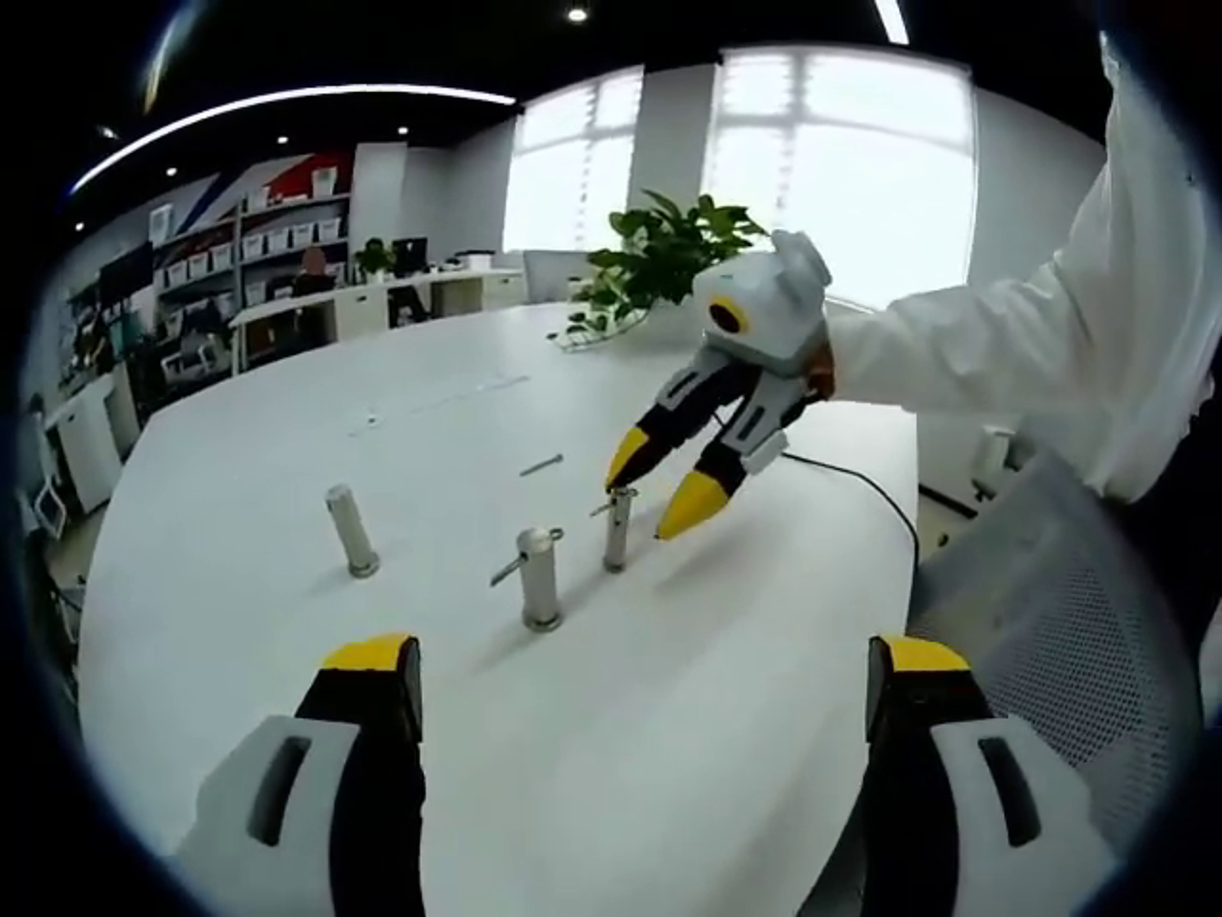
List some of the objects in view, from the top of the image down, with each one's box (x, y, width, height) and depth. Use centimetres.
1. green potted plant: [565, 191, 203, 151], 77.3 cm
2. green potted plant: [355, 237, 40, 44], 235.5 cm
3. computer monitor: [391, 237, 37, 40], 280.1 cm
4. gray mesh chair: [521, 250, 73, 54], 158.2 cm
5. white desk: [229, 267, 292, 109], 208.1 cm
6. silver metal cylinder: [327, 485, 53, 94], 22.8 cm
7. silver metal cylinder: [603, 487, 33, 86], 24.8 cm
8. silver metal cylinder: [517, 527, 46, 105], 19.9 cm

